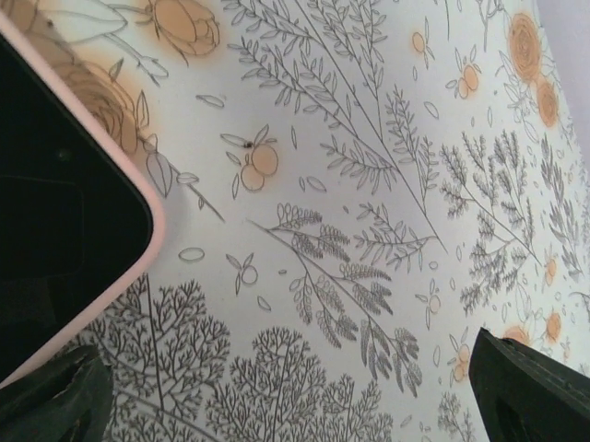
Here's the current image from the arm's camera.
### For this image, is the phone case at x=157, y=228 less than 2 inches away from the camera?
no

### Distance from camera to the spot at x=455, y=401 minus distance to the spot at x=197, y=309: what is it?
Just about 3.0 inches.

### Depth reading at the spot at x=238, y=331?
Approximately 4.7 inches.

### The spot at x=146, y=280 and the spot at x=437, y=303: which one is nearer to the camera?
The spot at x=146, y=280 is closest.

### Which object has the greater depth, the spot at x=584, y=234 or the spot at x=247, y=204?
Farther: the spot at x=584, y=234

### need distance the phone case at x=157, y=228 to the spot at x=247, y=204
~1.2 inches

